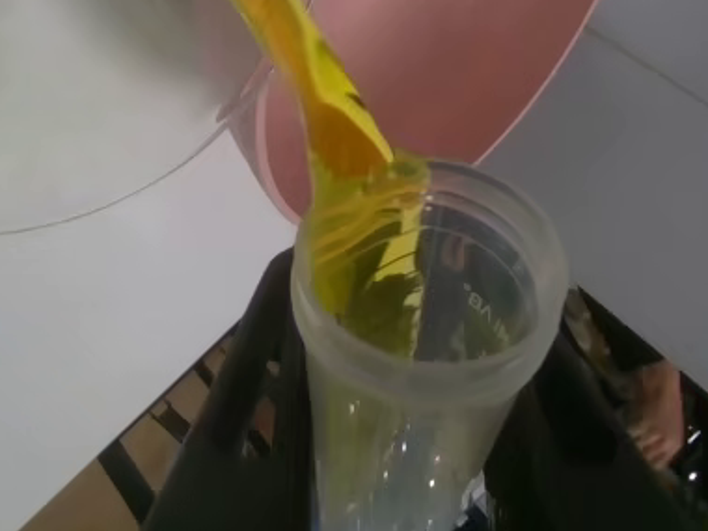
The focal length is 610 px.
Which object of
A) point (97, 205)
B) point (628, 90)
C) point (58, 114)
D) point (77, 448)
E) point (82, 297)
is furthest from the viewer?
point (628, 90)

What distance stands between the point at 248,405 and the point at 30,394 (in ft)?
0.775

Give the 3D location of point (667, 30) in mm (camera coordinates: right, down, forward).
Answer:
(165, -123, 325)

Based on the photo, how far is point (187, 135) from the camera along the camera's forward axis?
9.32 inches

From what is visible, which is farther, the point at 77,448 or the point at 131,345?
the point at 77,448

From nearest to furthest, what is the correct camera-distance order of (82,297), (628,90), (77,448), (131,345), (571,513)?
(571,513) → (82,297) → (131,345) → (77,448) → (628,90)

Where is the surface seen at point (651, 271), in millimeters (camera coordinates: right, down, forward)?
(222, 5, 456)

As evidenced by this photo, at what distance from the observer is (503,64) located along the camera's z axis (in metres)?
0.244

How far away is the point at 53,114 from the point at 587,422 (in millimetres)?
180

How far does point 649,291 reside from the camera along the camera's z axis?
0.468 m

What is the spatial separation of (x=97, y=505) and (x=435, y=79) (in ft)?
5.423

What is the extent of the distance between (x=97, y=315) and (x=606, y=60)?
32.9cm

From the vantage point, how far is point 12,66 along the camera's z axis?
17.2 centimetres

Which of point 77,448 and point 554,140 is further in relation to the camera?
point 554,140

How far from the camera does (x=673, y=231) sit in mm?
426

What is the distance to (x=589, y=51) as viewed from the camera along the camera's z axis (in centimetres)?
38.8

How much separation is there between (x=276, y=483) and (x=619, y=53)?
0.372 m

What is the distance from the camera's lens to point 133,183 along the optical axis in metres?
0.234

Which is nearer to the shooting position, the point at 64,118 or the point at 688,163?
the point at 64,118

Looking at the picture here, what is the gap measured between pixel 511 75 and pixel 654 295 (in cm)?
29.5

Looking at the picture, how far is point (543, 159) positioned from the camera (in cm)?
48.2

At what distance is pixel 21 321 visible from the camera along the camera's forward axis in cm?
24.0

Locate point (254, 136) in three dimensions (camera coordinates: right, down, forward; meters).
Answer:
(-0.024, -0.031, 0.146)
